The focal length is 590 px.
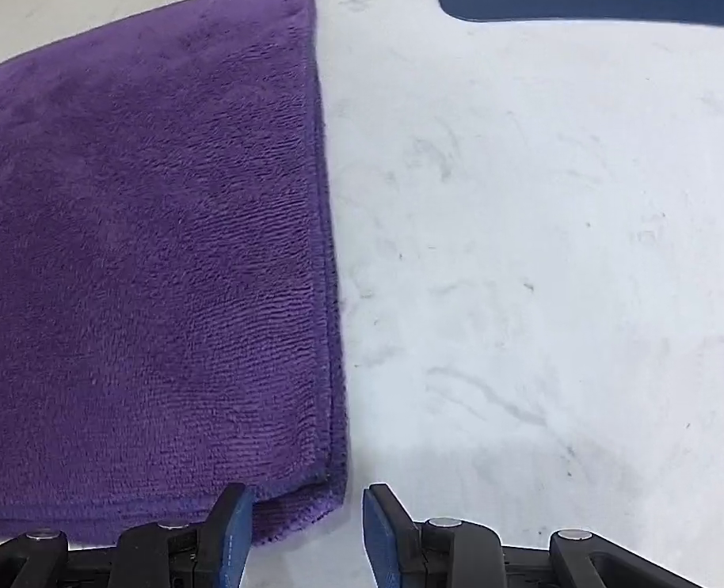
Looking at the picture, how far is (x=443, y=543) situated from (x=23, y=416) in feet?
0.573

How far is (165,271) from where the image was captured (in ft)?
0.726

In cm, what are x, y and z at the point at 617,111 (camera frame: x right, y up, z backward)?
(11.7, 8.5, -24.5)

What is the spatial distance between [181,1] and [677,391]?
1.154 ft

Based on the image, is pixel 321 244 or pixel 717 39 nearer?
pixel 321 244

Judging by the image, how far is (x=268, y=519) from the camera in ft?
0.549

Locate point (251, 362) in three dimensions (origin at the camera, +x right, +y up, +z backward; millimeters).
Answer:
(-37, -23, -196)

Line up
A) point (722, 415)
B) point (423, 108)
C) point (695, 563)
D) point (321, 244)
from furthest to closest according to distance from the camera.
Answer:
point (423, 108)
point (321, 244)
point (722, 415)
point (695, 563)

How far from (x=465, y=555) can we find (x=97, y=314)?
177mm

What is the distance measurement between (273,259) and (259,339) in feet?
0.110

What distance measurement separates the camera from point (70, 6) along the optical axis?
381mm

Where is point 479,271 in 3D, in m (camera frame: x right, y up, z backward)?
(0.042, 0.009, -0.209)

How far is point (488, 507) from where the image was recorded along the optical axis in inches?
6.51

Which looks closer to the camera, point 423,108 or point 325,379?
point 325,379

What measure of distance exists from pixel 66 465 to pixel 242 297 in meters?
0.087

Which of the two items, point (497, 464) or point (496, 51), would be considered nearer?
point (497, 464)

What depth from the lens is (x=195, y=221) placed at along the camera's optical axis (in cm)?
23.2

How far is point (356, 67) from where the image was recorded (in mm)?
278

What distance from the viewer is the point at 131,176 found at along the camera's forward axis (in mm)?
252

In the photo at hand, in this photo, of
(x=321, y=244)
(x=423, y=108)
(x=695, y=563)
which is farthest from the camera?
(x=423, y=108)

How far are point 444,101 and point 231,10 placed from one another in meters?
0.148

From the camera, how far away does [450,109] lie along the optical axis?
0.254 m

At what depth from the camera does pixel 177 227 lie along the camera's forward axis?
0.232 metres
